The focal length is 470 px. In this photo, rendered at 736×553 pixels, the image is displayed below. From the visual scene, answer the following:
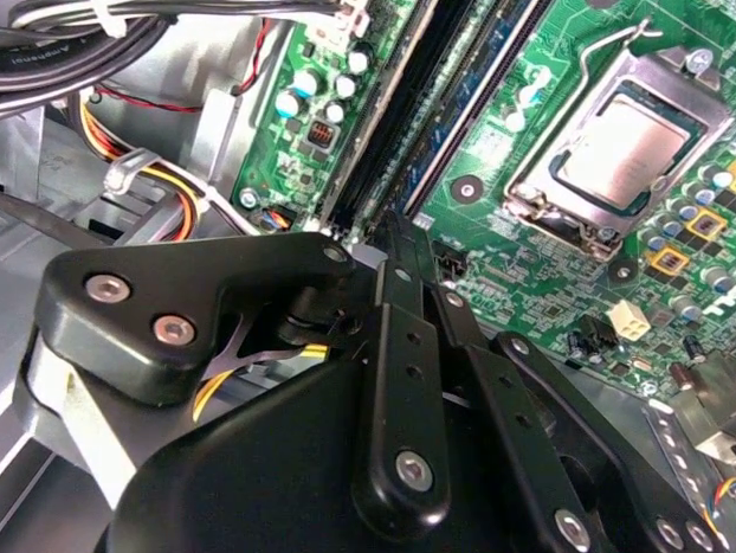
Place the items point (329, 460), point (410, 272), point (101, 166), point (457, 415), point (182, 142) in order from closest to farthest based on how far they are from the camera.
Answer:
point (329, 460), point (457, 415), point (410, 272), point (101, 166), point (182, 142)

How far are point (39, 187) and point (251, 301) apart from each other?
9.9 cm

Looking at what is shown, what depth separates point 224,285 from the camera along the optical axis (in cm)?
9.0

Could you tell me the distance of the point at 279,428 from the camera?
0.07 metres

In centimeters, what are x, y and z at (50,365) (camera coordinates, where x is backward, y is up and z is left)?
(-7.5, -1.4, 5.2)

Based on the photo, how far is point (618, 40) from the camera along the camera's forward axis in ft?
0.47

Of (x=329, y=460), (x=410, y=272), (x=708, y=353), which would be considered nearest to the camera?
(x=329, y=460)

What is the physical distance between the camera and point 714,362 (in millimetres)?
213

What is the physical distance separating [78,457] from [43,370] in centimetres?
1.9

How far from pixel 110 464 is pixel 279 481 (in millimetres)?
26

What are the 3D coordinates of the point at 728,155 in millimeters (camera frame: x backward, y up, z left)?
(-160, 42, -125)

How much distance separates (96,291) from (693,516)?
4.49 inches

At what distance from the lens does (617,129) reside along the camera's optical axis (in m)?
0.15

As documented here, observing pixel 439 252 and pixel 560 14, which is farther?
pixel 439 252

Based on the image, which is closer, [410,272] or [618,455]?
[618,455]

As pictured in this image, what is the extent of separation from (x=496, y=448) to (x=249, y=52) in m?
0.16

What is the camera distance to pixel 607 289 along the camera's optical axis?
198mm

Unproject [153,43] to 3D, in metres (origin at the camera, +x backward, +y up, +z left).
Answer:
(-0.118, 0.060, 0.055)

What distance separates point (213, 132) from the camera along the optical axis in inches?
7.03

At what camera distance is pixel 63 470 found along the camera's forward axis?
0.589ft

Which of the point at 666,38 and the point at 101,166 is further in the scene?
the point at 101,166

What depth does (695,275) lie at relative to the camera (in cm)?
19.1

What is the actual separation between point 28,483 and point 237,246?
0.13 metres
